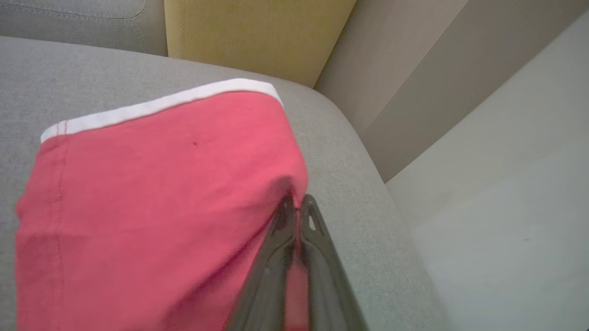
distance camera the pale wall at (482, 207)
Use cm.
47.1 centimetres.
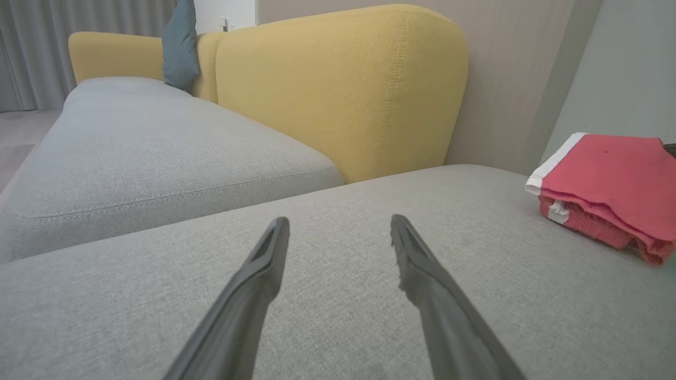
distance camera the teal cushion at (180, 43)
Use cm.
141.6 centimetres.
